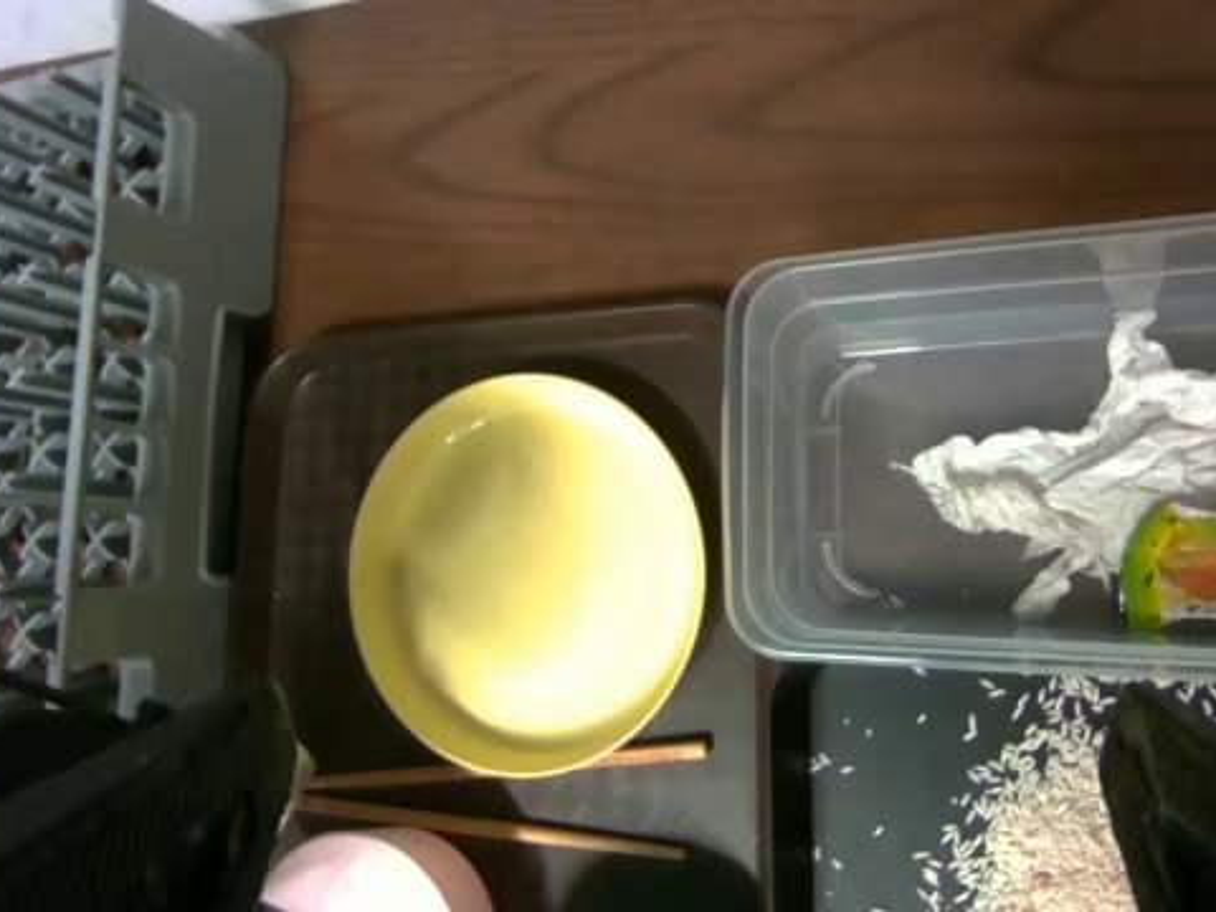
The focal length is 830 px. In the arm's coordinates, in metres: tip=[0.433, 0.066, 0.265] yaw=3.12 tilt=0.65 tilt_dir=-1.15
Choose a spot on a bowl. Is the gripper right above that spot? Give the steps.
Bowl: at (528, 548)
Going straight down, the gripper lands at: (859, 646)
Gap right in the image ≈ -0.170 m
Gap up in the image ≈ 0.034 m
Image right, in the arm's axes = (cos(yaw), sin(yaw)) = (cos(3.12), sin(3.12)) = (-1.000, 0.022)
Image up, in the arm's axes = (-sin(yaw), cos(yaw)) = (-0.022, -1.000)
Move = gap right · image right + gap up · image up = -0.170 · (-1.000, 0.022) + 0.034 · (-0.022, -1.000) = (0.169, -0.038) m
Target = tip + move = (0.433, 0.066) + (0.169, -0.038) = (0.602, 0.028) m
Length of the move = √(0.169² + (-0.038)²) = 0.173 m
Lined up (within 0.02 m)? 0.173 ≥ 0.02, so no
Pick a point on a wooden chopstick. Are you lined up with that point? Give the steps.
Wooden chopstick: at (533, 834)
Going straight down, the gripper lands at: (859, 646)
Gap right in the image ≈ -0.164 m
Gap up in the image ≈ -0.100 m
Image right, in the arm's axes = (cos(yaw), sin(yaw)) = (cos(3.12), sin(3.12)) = (-1.000, 0.022)
Image up, in the arm's axes = (-sin(yaw), cos(yaw)) = (-0.022, -1.000)
Move = gap right · image right + gap up · image up = -0.164 · (-1.000, 0.022) + (-0.100) · (-0.022, -1.000) = (0.166, 0.096) m
Target = tip + move = (0.433, 0.066) + (0.166, 0.096) = (0.599, 0.162) m
Length of the move = √(0.166² + 0.096²) = 0.192 m
Lined up (within 0.02 m)? 0.192 ≥ 0.02, so no
